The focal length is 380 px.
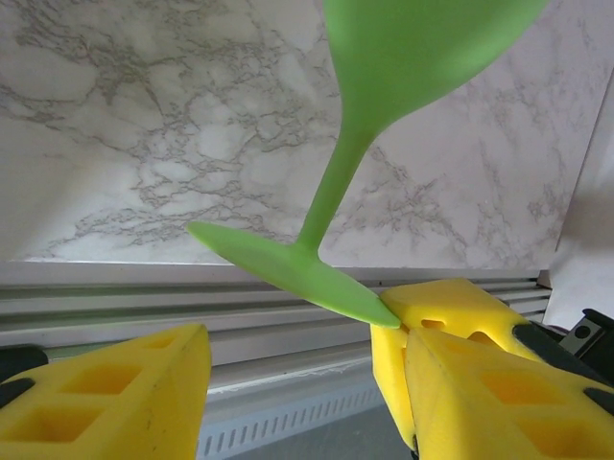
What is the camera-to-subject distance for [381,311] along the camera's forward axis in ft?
0.355

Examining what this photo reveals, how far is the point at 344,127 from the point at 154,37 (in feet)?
0.473

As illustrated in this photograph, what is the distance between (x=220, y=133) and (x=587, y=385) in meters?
0.221

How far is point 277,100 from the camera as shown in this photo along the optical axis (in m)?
0.259

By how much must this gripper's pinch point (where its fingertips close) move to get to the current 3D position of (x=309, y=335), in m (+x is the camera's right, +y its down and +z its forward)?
(0.002, 0.068, 0.245)

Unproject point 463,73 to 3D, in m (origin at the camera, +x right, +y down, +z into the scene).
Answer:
(0.047, -0.046, 0.110)

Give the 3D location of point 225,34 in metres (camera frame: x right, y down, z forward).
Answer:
(-0.048, -0.118, 0.226)

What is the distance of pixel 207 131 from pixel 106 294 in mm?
118

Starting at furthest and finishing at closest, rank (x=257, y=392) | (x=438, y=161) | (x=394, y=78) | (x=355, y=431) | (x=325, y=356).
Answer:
(x=355, y=431), (x=438, y=161), (x=325, y=356), (x=257, y=392), (x=394, y=78)

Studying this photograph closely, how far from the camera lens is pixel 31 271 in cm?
19.8

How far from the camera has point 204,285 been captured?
0.268m

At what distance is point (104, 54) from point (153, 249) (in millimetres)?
111

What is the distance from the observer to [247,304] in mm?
294

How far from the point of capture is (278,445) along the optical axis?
1.162ft

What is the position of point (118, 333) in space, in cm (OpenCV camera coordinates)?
(-11.7, 6.5, 23.3)

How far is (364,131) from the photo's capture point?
0.119 m

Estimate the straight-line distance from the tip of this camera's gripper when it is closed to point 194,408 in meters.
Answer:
0.030

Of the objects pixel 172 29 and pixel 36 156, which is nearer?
pixel 36 156

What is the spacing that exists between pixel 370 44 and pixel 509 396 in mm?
95

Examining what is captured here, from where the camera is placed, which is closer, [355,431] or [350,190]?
[350,190]

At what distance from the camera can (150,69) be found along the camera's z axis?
205 mm

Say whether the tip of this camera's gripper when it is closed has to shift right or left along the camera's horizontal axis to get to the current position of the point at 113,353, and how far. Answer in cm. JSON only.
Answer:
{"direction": "left", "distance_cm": 3.9}

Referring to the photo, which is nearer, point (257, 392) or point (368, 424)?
point (257, 392)

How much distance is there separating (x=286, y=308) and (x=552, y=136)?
0.498 metres

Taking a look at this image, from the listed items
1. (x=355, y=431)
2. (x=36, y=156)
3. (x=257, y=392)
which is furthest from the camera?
(x=355, y=431)

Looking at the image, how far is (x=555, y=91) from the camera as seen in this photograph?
528 millimetres

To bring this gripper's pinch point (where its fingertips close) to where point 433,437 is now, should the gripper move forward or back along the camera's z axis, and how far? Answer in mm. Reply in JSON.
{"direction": "back", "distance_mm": 19}
